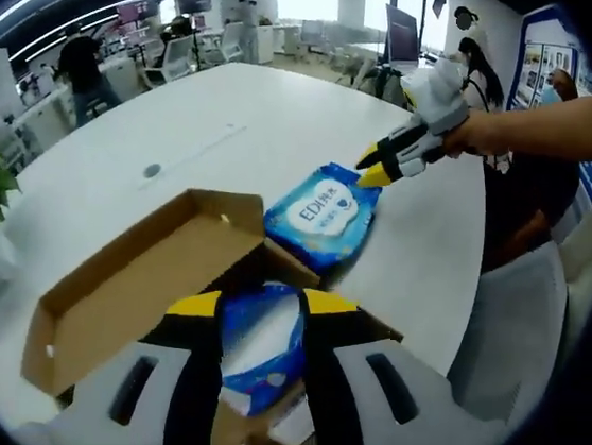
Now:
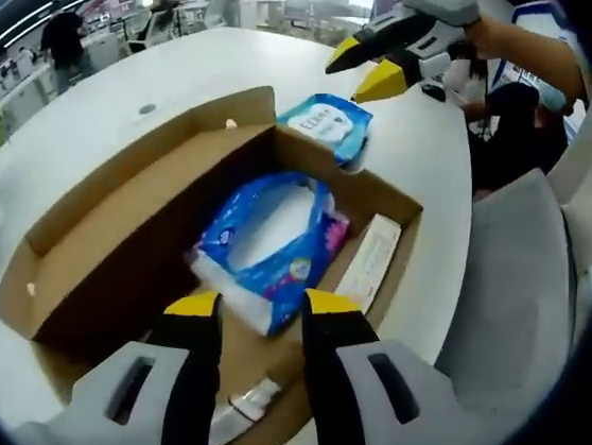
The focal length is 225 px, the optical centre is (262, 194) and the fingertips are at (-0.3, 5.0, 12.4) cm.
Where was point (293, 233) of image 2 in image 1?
[273, 352]
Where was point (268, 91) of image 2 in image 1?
[258, 201]
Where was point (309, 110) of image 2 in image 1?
[312, 191]
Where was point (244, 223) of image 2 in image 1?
[231, 335]
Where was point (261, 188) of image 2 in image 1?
[247, 306]
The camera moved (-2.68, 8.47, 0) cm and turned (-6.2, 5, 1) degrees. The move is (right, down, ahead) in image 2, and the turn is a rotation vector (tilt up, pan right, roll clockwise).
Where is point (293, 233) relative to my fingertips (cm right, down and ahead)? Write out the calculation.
Same point in image 1: (273, 352)
Lens distortion: too large to triangulate
Depth by eye: about 18.4 cm
Right of the camera = (x - centre x) * depth / focal length = (293 - 262) * 18.4 / 225 = 2.5 cm
Down from the camera = (y - centre y) * depth / focal length = (233 - 194) * 18.4 / 225 = 3.2 cm
From the fingertips = (right, down, depth) - fingertips = (2.5, 3.2, 18.4) - (-0.3, 5.0, 12.4) = (2.8, -1.8, 6.0) cm
If I closed now, would that point be between the fingertips? no
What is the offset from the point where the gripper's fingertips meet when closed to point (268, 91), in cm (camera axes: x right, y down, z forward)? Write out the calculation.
Same point in image 1: (258, 201)
Lens distortion: too large to triangulate
Depth by eye: about 20.2 cm
Right of the camera: about 0.6 cm
Down from the camera: about -9.9 cm
From the fingertips = (right, down, depth) - fingertips = (0.6, -9.9, 20.2) - (-0.3, 5.0, 12.4) = (0.9, -14.9, 7.8) cm
If I closed now, would that point be between the fingertips? no
